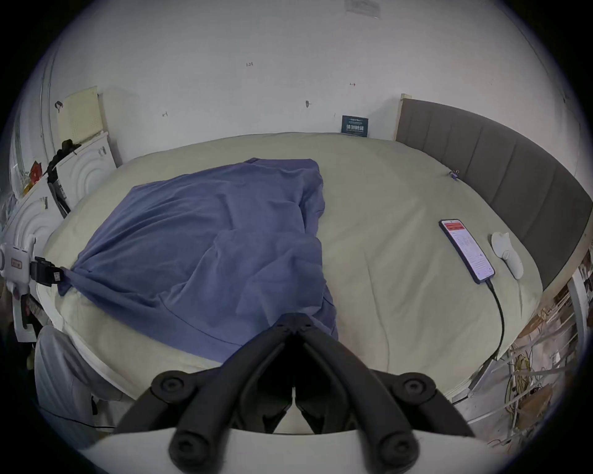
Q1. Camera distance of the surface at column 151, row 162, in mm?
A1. 714

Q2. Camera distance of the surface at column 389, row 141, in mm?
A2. 831

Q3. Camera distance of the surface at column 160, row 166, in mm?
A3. 600

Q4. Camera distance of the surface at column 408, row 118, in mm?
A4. 713

